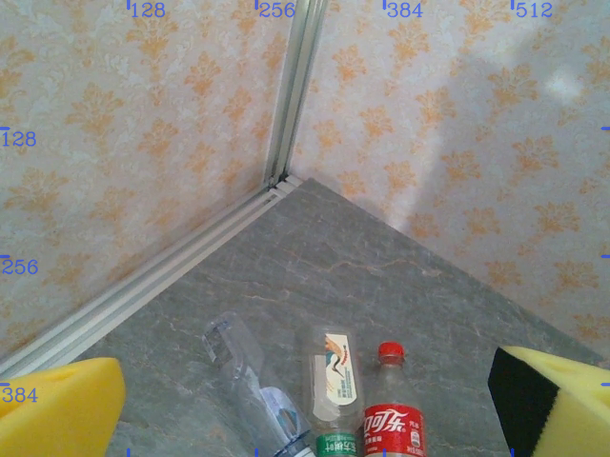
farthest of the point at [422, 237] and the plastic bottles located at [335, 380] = point at [422, 237]
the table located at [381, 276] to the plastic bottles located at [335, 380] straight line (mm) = 225
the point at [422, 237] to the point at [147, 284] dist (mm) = 442
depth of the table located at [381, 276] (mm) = 578
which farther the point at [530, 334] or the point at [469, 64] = point at [530, 334]
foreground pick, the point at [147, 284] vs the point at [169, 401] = point at [169, 401]
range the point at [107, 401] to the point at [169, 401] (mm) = 352
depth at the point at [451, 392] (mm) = 470
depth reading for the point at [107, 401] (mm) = 89
